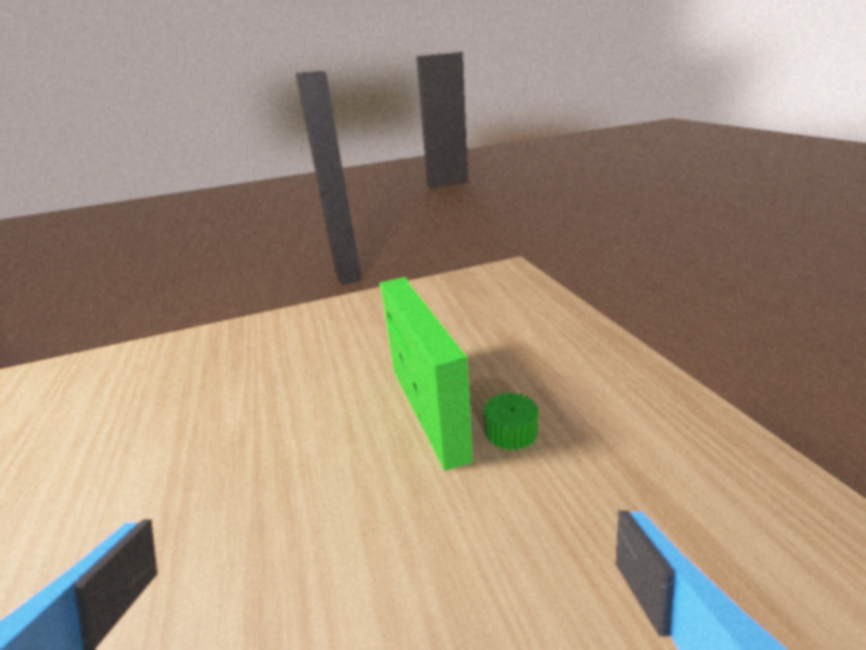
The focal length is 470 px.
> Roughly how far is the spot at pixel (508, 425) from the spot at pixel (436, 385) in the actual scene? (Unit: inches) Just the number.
2.9
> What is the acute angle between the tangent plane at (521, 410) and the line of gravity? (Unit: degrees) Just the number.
89
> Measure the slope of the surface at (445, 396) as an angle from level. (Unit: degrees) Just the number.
90
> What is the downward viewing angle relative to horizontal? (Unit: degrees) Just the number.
30
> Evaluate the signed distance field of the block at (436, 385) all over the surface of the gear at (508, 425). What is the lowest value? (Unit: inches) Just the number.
0.8
